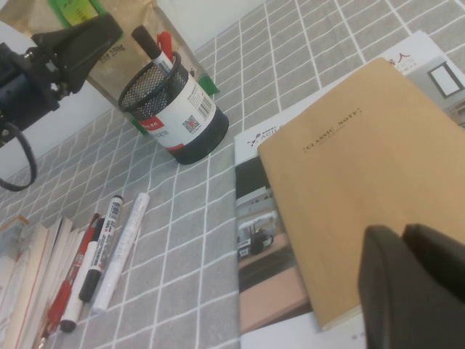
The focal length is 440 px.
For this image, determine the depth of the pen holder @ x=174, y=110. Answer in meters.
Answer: 0.471
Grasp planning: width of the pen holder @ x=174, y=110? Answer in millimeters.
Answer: 76
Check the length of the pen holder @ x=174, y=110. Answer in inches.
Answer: 4.7
